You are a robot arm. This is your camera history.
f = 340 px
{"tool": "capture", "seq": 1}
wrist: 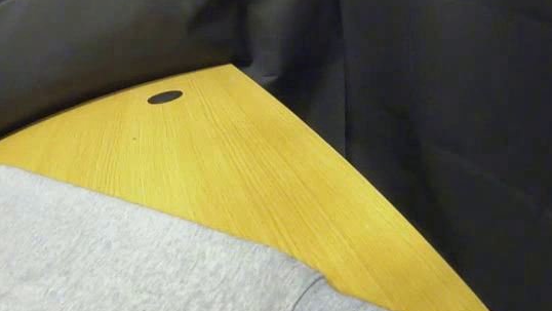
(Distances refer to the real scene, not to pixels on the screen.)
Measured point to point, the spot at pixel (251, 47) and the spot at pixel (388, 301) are 62.5 cm apart.
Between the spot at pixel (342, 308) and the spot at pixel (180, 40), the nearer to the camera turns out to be the spot at pixel (342, 308).
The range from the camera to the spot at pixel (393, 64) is 63.2 cm.
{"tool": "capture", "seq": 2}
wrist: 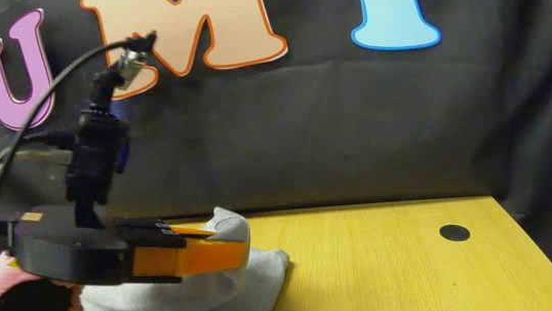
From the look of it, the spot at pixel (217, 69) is 60.7 cm from the camera.
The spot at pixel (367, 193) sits 65.4 cm from the camera.
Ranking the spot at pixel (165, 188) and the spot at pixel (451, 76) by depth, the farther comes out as the spot at pixel (165, 188).
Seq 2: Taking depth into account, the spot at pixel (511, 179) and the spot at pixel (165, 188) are 77.6 cm apart.
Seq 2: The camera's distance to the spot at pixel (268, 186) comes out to 66.1 cm.
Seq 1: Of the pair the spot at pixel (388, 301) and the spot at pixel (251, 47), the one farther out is the spot at pixel (251, 47).
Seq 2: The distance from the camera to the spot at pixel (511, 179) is 62.5 cm.
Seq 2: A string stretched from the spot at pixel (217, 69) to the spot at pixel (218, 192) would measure 28.1 cm.
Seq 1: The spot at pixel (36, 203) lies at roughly 25.8 cm from the camera.
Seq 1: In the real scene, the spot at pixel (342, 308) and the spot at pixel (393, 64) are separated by 60.8 cm, point to point.
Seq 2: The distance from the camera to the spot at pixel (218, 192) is 67.0 cm.
